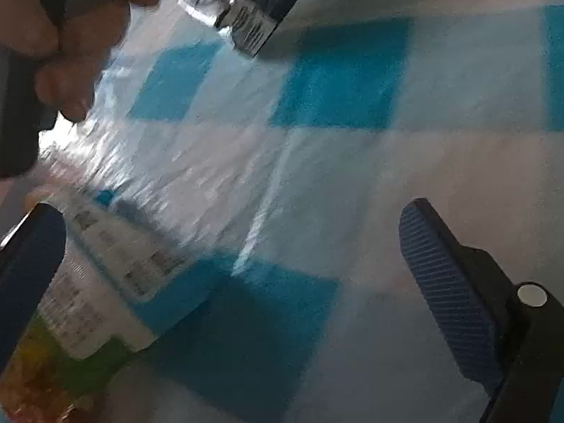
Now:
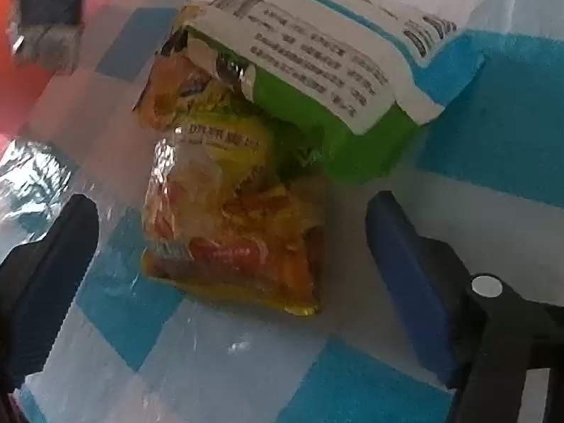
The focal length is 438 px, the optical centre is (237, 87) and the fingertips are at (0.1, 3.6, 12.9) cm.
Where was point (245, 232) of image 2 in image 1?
[33, 406]
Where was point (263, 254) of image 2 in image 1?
[39, 422]
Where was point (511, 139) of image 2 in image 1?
[226, 359]
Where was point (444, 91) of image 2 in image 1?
[165, 319]
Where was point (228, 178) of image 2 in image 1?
[31, 364]
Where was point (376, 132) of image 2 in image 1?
[95, 357]
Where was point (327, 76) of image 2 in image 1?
[62, 314]
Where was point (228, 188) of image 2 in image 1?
[31, 371]
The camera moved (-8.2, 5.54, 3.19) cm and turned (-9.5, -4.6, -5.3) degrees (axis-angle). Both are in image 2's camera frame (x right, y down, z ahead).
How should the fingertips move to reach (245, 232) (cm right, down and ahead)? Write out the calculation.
Same point in image 1: (33, 406)
Lens distortion: too large to triangulate
Estimated depth ≈ 11.7 cm
Right of the camera = (x − centre x) × depth / focal length = (245 − 237) × 11.7 / 438 = 0.2 cm
Down from the camera = (y − centre y) × depth / focal length = (232 − 87) × 11.7 / 438 = 3.9 cm
From the fingertips = (right, down, depth) − fingertips = (0.2, 3.9, 11.7) − (0.1, 3.6, 12.9) = (0.1, 0.3, -1.2) cm
Between the fingers? yes
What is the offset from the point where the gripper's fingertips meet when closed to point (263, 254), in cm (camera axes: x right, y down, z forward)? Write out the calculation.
Same point in image 1: (39, 422)
Lens distortion: too large to triangulate
Estimated depth ≈ 11.0 cm
Right of the camera ≈ 0.7 cm
Down from the camera ≈ 4.4 cm
From the fingertips = (right, down, depth) − fingertips = (0.7, 4.4, 11.0) − (0.1, 3.6, 12.9) = (0.6, 0.8, -1.9) cm
Between the fingers? yes
